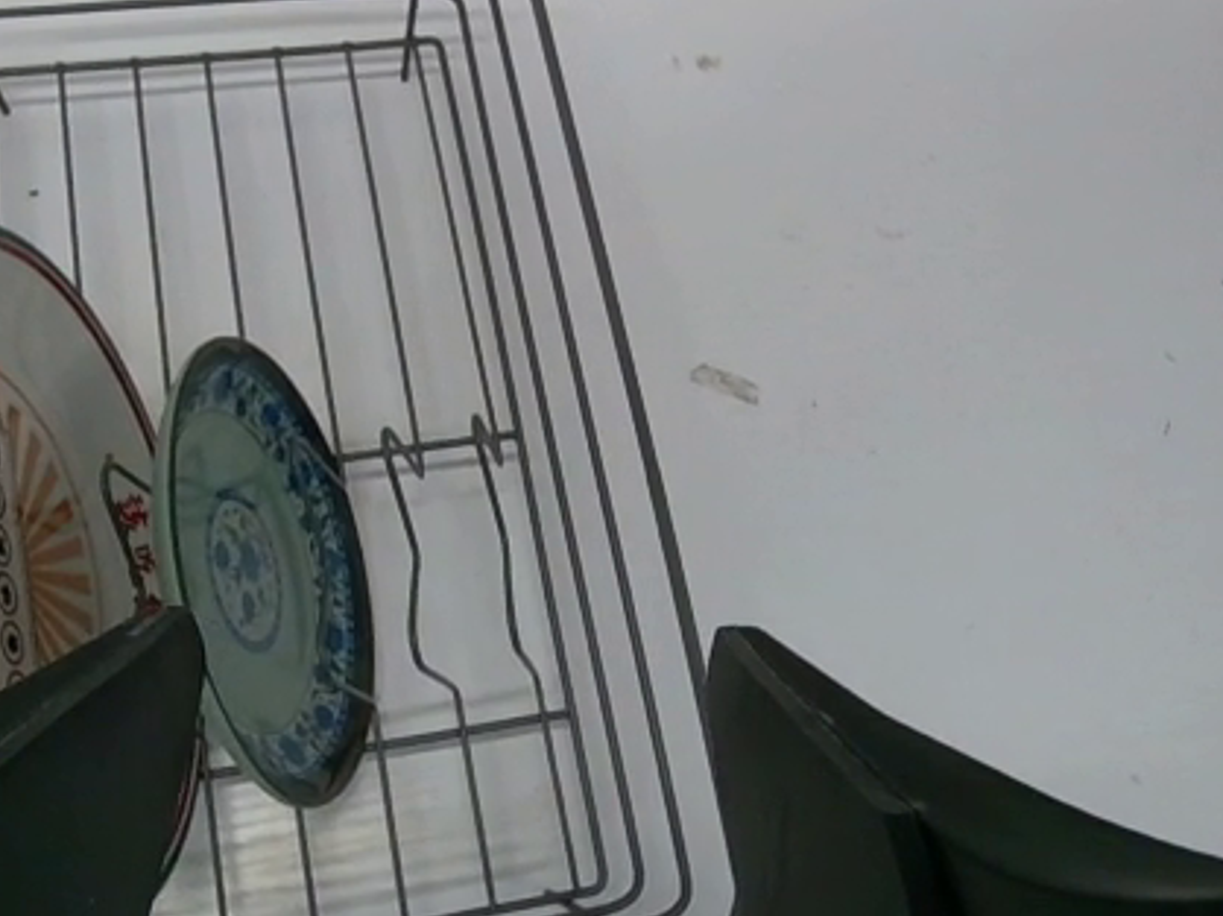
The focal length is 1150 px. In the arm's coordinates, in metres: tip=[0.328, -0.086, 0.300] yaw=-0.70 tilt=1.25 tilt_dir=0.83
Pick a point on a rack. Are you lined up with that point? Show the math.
Rack: at (250, 74)
Going straight down, the gripper lands at: (376, 838)
Gap right in the picture ~ -0.073 m
Gap up in the picture ~ 0.327 m
Picture right, in the arm's axes = (cos(yaw), sin(yaw)) = (cos(-0.70), sin(-0.70)) = (0.765, -0.644)
Picture up, in the arm's axes = (-sin(yaw), cos(yaw)) = (0.644, 0.765)
Move = gap right * picture right + gap up * picture up = -0.073 * (0.765, -0.644) + 0.327 * (0.644, 0.765) = (0.155, 0.297) m
Goal = tip + move = (0.328, -0.086) + (0.155, 0.297) = (0.483, 0.211) m
Length of the move = sqrt(0.155**2 + 0.297**2) = 0.335 m
Lined up (within 0.02 m)? 0.335 >= 0.02, so no
